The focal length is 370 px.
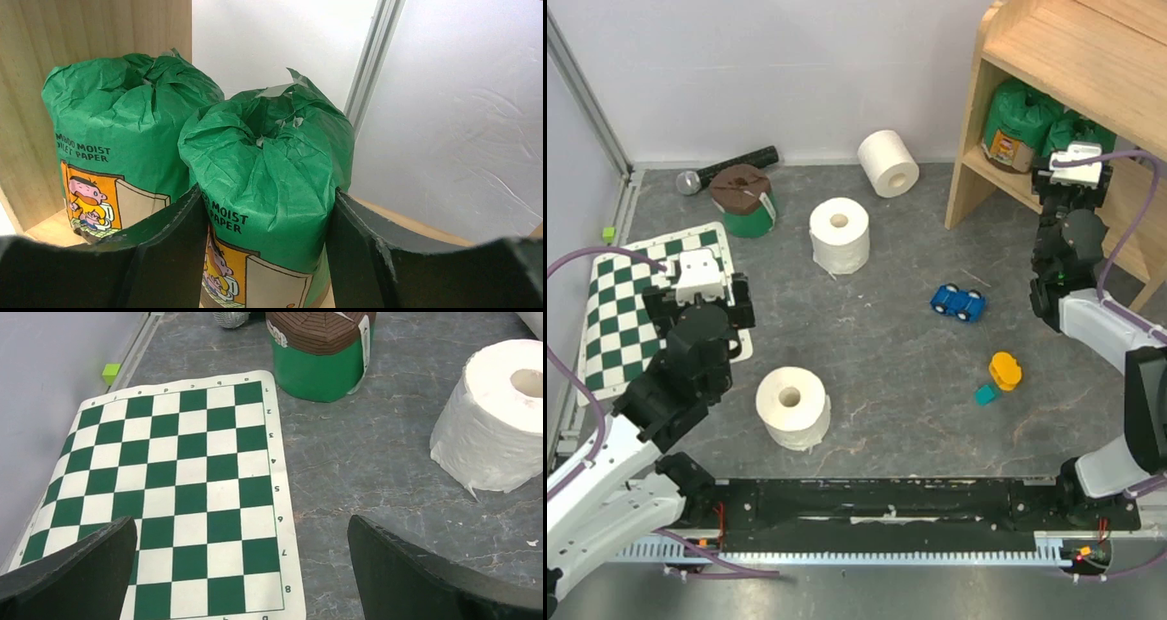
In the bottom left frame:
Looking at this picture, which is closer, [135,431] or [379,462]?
[379,462]

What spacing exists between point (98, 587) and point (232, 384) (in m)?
0.42

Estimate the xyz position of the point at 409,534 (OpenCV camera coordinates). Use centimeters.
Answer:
(13.9, 7.0, 37.9)

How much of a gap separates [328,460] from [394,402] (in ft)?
0.39

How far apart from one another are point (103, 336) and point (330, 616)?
51.7 cm

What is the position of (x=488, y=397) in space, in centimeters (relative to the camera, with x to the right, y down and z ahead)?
(19.0, -6.0, 33.8)

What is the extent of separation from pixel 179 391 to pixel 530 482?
428 mm

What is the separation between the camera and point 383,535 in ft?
0.40

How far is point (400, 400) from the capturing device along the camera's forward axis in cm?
47.1

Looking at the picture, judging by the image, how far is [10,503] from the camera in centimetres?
43.0

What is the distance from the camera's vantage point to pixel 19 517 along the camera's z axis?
448mm

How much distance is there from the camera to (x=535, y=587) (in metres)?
0.35

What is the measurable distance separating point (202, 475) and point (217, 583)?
129 millimetres

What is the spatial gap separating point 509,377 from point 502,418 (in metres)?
0.05

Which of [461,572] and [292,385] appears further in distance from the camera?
[292,385]

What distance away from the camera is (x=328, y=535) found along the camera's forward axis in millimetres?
383

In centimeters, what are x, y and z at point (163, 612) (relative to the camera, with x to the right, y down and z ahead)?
(-10.5, 14.4, 34.7)

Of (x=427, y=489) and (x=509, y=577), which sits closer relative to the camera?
(x=509, y=577)

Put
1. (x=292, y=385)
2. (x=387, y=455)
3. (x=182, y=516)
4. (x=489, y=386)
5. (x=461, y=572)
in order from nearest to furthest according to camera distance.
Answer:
(x=461, y=572)
(x=489, y=386)
(x=182, y=516)
(x=387, y=455)
(x=292, y=385)

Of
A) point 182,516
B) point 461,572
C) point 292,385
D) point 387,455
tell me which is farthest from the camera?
point 292,385

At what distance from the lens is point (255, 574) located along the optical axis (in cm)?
36.3

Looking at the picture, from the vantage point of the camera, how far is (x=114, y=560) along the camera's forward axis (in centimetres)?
11.9

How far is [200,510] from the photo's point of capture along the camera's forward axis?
15.89 inches
